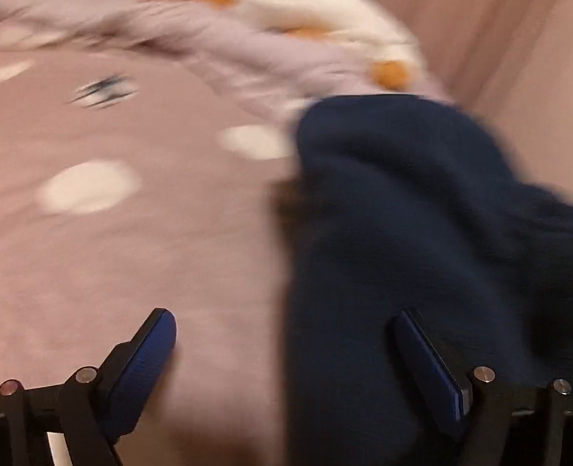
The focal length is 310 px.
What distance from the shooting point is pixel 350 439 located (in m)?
0.087

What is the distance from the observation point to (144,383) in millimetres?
81

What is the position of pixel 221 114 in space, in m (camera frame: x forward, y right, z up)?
(0.314, -0.071, 0.128)

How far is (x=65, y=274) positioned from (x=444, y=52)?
1410 millimetres

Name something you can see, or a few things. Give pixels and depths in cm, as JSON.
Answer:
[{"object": "pink polka-dot bed cover", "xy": [89, 260], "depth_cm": 14.0}, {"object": "dark navy fleece garment", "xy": [413, 235], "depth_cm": 12.3}]

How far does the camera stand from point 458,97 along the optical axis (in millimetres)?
1129

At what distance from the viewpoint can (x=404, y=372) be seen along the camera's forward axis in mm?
95

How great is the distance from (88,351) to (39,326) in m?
0.028

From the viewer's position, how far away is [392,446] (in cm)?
7.9

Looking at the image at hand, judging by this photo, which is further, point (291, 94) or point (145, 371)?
point (291, 94)

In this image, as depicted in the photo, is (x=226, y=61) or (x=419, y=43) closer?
(x=226, y=61)

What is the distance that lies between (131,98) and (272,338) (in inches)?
11.16

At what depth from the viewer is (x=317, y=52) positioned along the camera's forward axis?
0.427 metres

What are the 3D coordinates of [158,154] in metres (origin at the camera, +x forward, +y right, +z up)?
(0.227, -0.102, 0.062)

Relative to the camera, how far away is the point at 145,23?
15.07 inches

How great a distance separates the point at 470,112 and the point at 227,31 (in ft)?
4.082

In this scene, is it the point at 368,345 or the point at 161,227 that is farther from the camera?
the point at 161,227

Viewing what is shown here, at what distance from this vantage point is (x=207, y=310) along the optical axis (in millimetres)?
150
